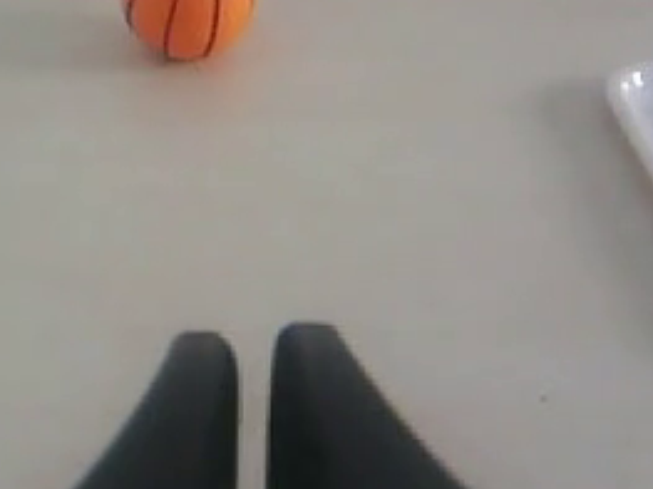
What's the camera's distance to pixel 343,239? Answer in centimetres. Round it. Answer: 45
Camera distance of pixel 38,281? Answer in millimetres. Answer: 418
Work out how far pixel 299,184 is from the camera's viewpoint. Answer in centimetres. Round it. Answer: 47
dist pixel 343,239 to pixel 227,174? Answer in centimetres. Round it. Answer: 6
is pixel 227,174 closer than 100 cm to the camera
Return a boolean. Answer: True
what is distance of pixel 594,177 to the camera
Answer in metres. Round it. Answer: 0.49
